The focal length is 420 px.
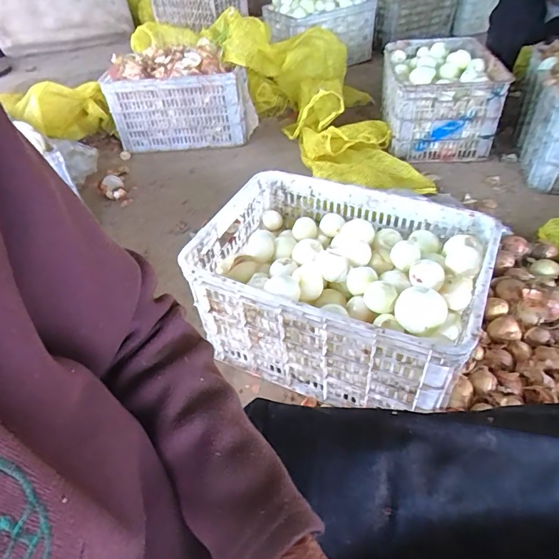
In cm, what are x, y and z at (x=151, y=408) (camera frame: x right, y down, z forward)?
(-7.7, 7.7, 25.4)

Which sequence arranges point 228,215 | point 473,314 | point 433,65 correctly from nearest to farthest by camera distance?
point 473,314 → point 228,215 → point 433,65

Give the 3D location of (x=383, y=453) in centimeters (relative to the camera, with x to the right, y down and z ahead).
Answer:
(8.0, 13.4, 32.5)

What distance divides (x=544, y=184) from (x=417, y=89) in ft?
1.538

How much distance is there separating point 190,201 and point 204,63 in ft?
1.798

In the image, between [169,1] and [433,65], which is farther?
[169,1]

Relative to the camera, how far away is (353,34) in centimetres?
198.4

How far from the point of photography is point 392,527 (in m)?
0.309

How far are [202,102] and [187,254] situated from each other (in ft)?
3.332

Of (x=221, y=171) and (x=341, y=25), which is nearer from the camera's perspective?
(x=221, y=171)

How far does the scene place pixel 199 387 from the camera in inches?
10.48

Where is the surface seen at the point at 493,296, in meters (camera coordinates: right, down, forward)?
(0.474, 0.039, 0.940)

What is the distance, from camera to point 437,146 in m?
1.377

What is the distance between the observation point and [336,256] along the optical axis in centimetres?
79.2

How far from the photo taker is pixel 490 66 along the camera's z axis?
1.318 m

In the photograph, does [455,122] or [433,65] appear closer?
[455,122]

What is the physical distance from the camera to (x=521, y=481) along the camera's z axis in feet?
1.003

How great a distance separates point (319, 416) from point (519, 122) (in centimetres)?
137.3

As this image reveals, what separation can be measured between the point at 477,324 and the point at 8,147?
623mm

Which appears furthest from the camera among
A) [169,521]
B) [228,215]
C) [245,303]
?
[228,215]

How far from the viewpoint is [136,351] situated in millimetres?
272

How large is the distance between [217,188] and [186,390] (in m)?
1.291

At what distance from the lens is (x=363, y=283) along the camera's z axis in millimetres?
759
